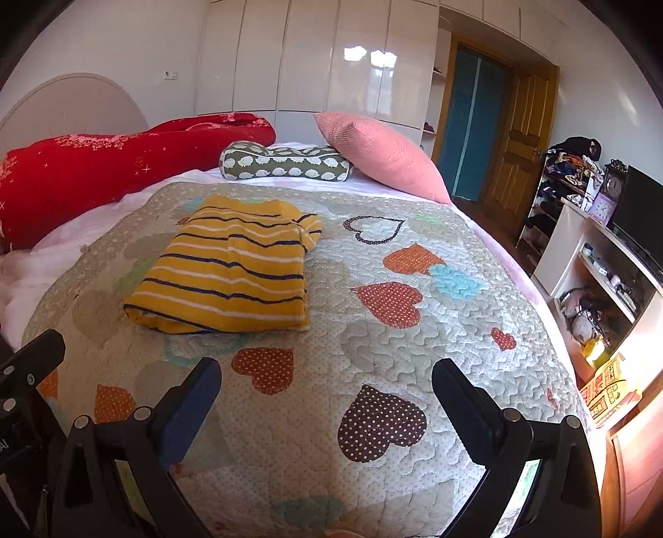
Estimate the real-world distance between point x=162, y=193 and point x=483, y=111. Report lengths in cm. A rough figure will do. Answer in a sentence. That's roughly 340 cm.
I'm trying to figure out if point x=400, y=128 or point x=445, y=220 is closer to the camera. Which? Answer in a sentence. I'd say point x=445, y=220.
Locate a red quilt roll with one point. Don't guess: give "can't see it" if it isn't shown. x=124, y=166
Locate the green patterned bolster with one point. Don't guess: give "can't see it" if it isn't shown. x=286, y=164
